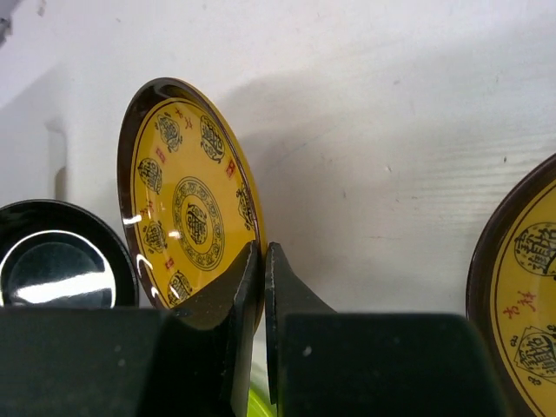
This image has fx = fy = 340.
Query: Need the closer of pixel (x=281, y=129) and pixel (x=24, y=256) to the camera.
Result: pixel (x=281, y=129)
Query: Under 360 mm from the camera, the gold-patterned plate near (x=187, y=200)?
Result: yes
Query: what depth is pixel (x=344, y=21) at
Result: 204 mm
